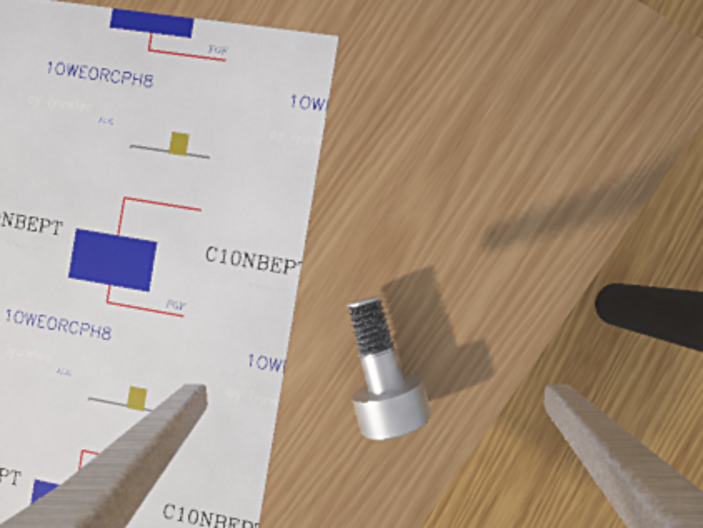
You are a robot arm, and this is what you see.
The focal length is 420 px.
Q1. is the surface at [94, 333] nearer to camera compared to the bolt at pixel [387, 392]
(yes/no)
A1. No

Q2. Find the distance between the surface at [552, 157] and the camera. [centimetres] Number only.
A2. 18.0

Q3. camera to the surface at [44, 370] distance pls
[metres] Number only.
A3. 0.208

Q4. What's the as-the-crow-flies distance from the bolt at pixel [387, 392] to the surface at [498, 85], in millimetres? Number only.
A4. 142

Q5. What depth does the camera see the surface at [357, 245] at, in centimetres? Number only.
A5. 19.0

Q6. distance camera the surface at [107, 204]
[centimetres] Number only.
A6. 20.3

